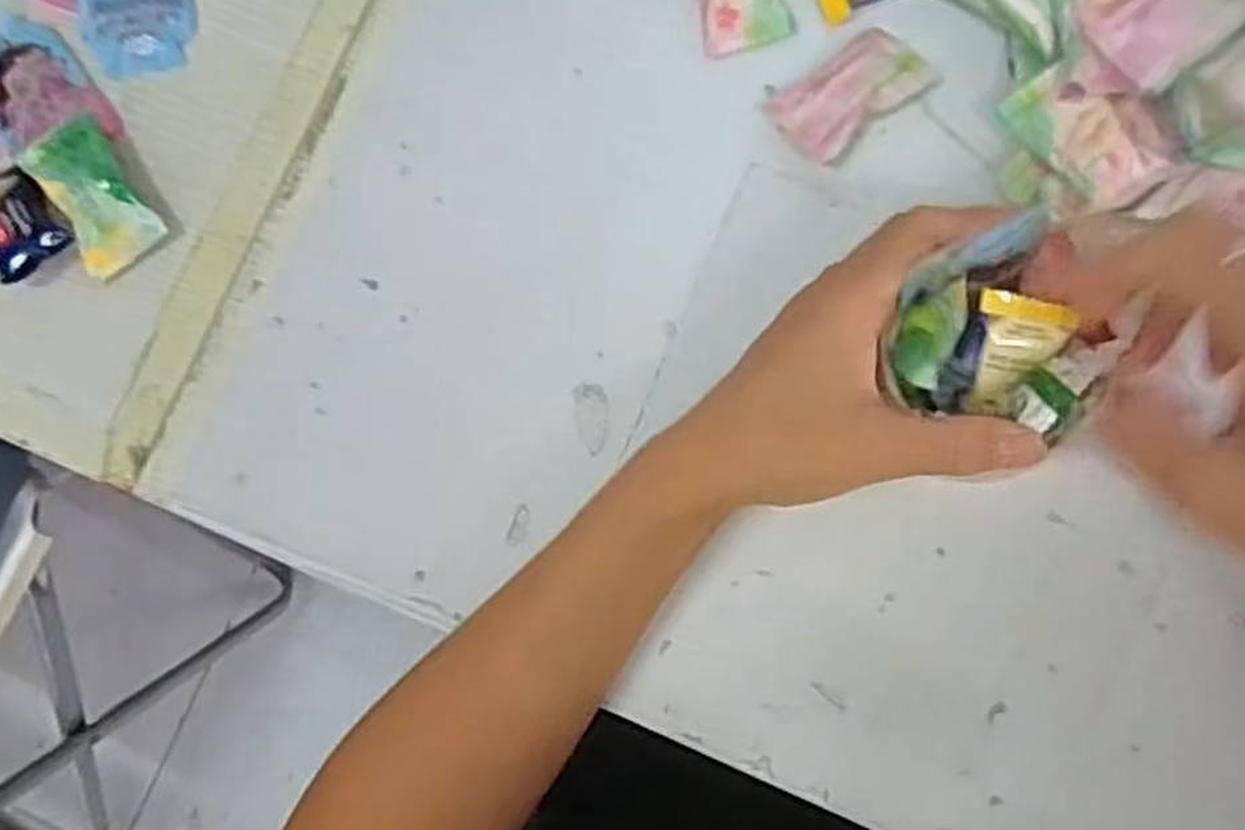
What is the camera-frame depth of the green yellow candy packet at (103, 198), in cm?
43.9
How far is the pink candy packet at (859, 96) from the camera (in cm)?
41.0
